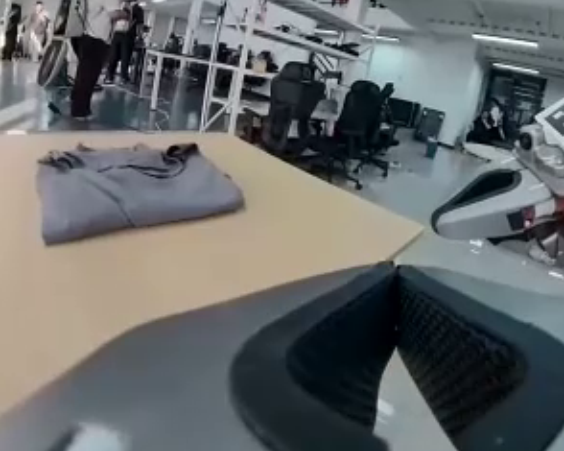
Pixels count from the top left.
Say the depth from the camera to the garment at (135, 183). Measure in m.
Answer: About 0.705 meters.
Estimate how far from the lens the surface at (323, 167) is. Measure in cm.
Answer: 334.7 centimeters from the camera.
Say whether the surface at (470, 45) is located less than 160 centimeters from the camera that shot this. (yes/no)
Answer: No
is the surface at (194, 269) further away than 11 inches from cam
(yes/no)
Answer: Yes
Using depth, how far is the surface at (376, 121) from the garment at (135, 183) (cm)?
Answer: Straight line: 287.0 centimeters.
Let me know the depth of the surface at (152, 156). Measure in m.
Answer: Close to 0.824 meters.
